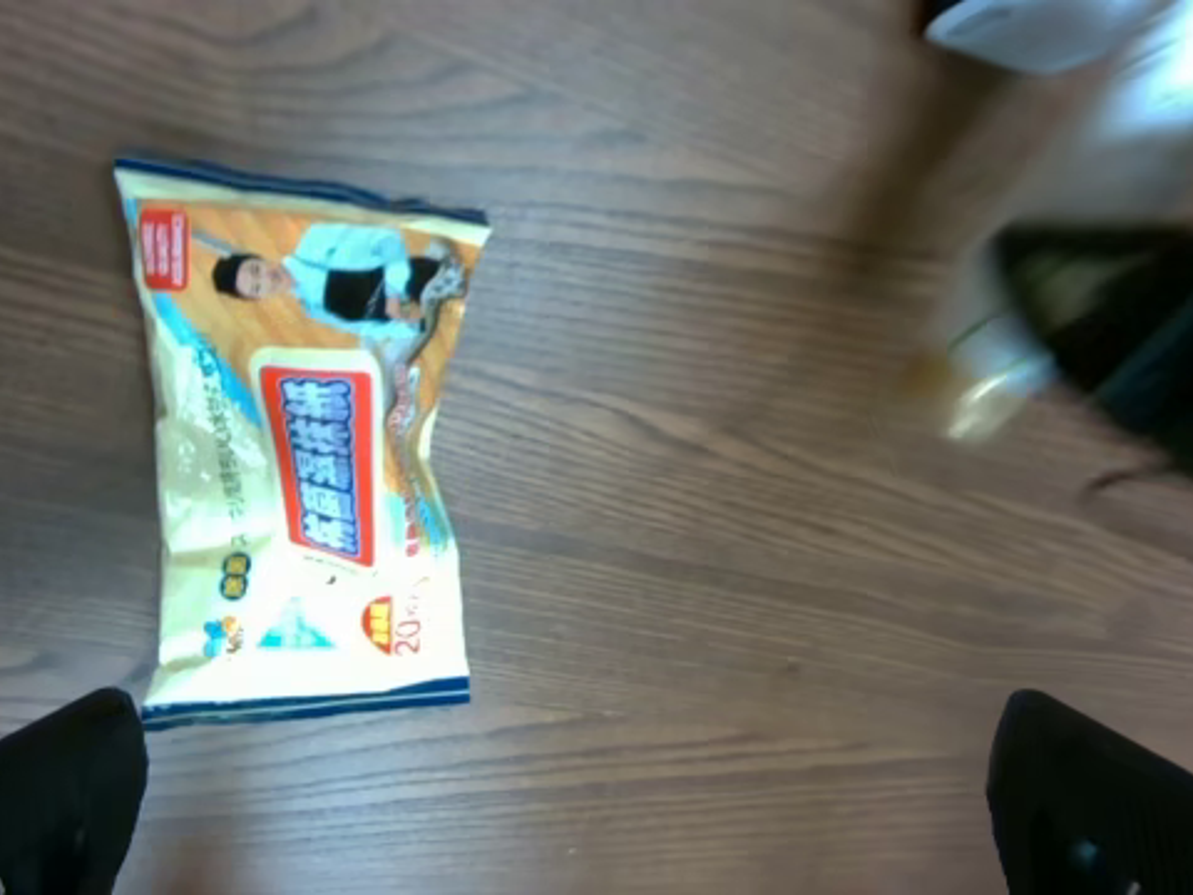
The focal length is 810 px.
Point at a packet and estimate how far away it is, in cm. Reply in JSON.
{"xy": [304, 274], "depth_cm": 29.3}
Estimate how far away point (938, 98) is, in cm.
40.5
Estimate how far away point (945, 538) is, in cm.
46.9
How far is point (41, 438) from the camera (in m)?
0.32
